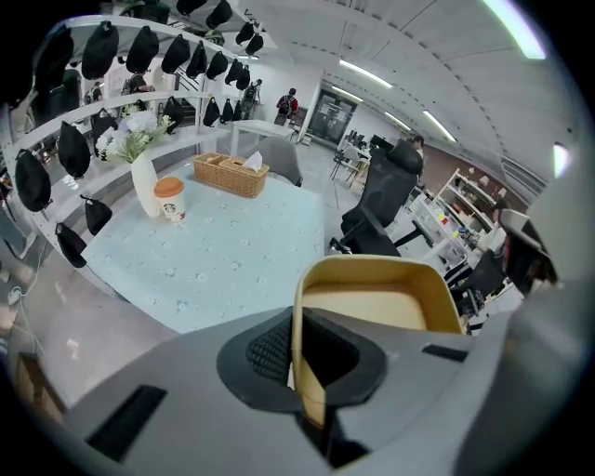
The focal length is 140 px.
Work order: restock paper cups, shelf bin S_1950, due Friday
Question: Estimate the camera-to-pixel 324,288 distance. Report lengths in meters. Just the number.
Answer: 0.14

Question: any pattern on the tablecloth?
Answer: small scattered floral print

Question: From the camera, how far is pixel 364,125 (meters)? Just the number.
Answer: 4.55

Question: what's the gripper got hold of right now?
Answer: a yellowish open bin or tray

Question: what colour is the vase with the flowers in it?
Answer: The vase is white.

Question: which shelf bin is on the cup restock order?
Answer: The order lists shelf bin S_1950.

